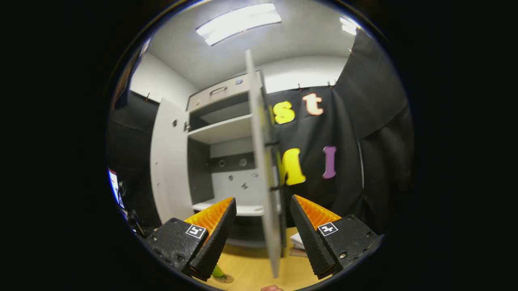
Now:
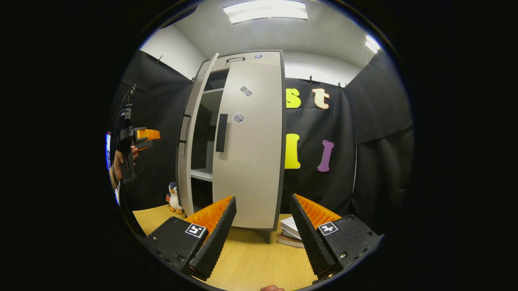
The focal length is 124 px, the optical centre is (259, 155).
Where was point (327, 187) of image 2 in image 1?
[337, 191]
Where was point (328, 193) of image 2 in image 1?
[339, 197]
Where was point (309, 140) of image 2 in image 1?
[310, 151]
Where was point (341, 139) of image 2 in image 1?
[342, 140]
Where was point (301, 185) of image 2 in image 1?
[310, 195]
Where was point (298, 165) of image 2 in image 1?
[303, 179]
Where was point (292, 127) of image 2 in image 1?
[290, 142]
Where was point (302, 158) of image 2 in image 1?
[306, 170]
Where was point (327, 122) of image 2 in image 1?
[325, 127]
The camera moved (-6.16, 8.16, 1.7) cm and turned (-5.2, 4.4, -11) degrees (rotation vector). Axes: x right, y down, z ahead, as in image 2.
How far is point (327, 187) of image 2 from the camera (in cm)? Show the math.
Same point in image 1: (337, 191)
Lens distortion: too large to triangulate
Estimated depth ≈ 87.8 cm
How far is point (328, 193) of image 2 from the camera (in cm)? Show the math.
Same point in image 1: (339, 197)
Lens distortion: too large to triangulate
Estimated depth ≈ 87.6 cm
